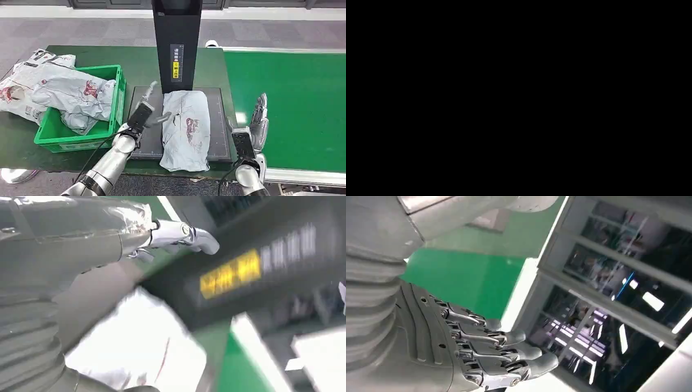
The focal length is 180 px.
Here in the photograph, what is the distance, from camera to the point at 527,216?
502 millimetres
